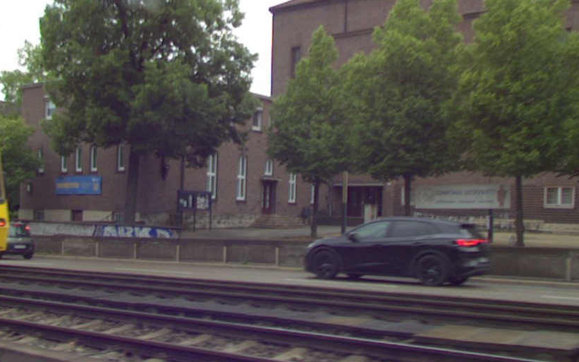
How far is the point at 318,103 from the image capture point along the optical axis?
33.1 m

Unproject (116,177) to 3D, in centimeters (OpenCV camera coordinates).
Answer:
(-955, -19, 3763)

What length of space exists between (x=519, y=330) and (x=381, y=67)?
22575 mm

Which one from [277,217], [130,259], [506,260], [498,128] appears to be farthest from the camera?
[277,217]

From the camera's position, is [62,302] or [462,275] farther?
[462,275]

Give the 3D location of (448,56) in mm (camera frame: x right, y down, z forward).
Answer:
(6834, -5270, 31955)

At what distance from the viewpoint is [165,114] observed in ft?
92.7

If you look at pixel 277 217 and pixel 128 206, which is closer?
pixel 128 206

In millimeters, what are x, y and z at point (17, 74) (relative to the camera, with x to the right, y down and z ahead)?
(-21276, -8136, 52899)

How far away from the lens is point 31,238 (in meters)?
16.4

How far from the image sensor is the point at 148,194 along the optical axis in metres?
36.6

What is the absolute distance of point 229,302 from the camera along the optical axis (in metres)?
10.7

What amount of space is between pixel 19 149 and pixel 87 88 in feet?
41.7

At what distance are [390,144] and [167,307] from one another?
21.0 metres

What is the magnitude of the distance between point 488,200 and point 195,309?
2262cm

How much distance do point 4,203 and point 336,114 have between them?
20.3m

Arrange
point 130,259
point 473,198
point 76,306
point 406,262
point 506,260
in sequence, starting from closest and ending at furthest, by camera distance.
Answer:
point 76,306 < point 506,260 < point 406,262 < point 130,259 < point 473,198

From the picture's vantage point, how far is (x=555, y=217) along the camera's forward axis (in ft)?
148

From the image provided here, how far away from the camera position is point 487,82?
27.0m

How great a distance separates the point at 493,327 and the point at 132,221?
83.5 ft

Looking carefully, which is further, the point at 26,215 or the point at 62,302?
the point at 26,215

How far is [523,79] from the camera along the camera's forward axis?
27.2 metres

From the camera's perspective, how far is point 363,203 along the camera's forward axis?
5256 centimetres
